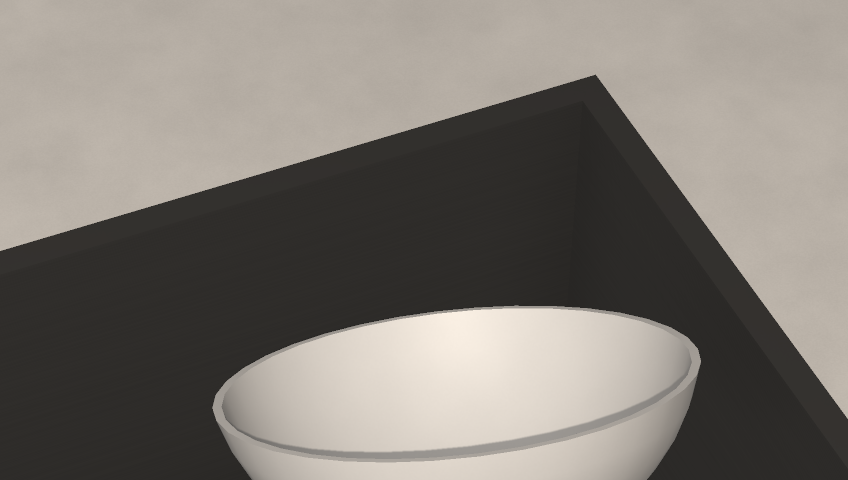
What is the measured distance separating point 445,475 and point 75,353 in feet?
0.667

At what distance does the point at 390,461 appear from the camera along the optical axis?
90.1cm

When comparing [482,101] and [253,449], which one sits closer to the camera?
[253,449]

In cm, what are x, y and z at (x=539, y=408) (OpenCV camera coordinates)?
(4.0, 5.8, 103.5)

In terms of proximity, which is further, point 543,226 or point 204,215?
point 543,226

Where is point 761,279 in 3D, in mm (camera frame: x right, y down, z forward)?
(142, 17, 1255)

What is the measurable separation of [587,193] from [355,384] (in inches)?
4.93

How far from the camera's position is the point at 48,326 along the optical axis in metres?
1.039

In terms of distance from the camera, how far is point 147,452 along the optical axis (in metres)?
1.107

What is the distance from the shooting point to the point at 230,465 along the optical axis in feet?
3.717

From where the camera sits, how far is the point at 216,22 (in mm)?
1364

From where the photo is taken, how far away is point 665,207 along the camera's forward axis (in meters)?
1.041

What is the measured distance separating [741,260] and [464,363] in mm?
250

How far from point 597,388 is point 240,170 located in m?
0.315

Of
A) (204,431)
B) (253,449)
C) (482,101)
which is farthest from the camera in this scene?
(482,101)

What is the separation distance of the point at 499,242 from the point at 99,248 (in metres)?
0.165

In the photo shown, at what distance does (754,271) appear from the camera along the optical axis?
49.53 inches

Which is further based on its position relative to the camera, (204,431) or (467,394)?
(204,431)

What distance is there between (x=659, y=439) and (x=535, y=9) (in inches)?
18.54

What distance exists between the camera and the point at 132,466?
1109 millimetres

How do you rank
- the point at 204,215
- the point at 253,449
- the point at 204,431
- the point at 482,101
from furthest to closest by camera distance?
the point at 482,101
the point at 204,431
the point at 204,215
the point at 253,449

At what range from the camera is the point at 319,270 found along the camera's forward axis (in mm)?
1080

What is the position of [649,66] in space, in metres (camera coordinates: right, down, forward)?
(0.102, -0.078, 1.348)
